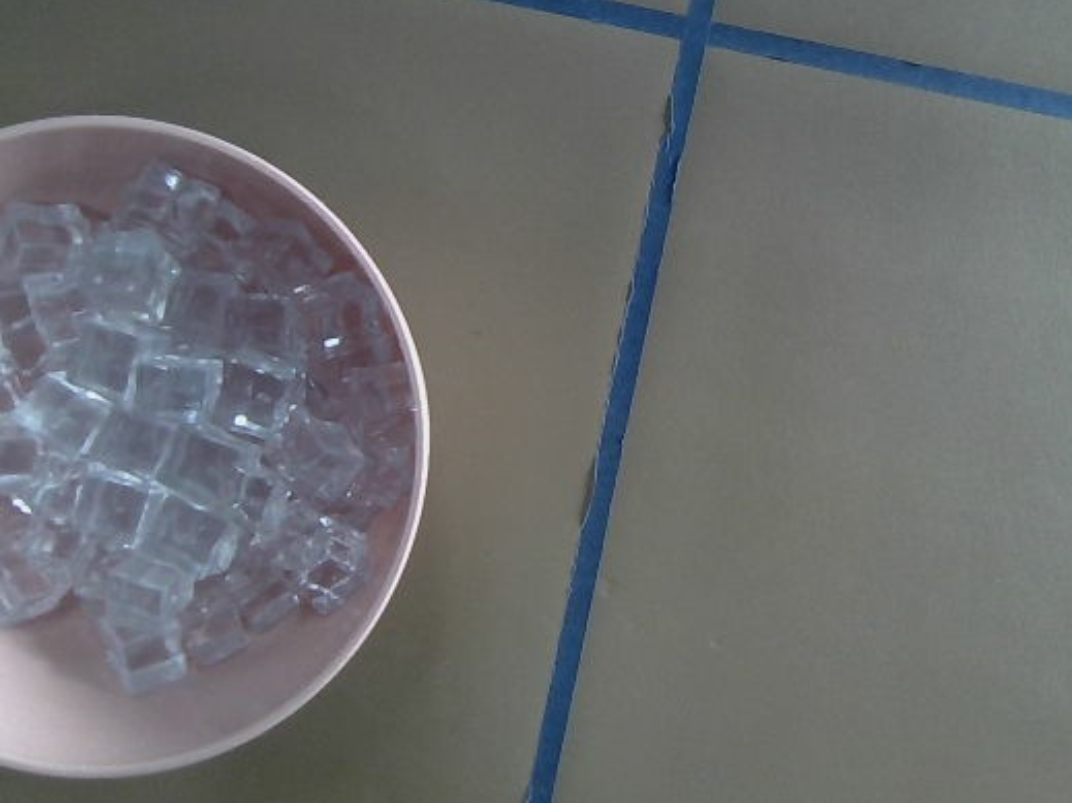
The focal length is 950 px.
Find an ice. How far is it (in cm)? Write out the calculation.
Location: (172, 387)
Endpoints: (131, 383), (217, 392)
Size in pixels = sqrt((217 - 131)^2 + (392 - 383)^2) = 86 px
Actual size: about 2.9 cm
Distance from the camera = focal length * actual size / size in pixels = 950 * 2.9 / 86 = 32.0 cm
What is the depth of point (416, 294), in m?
0.389
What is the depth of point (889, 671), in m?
0.392
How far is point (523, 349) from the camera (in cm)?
39.0
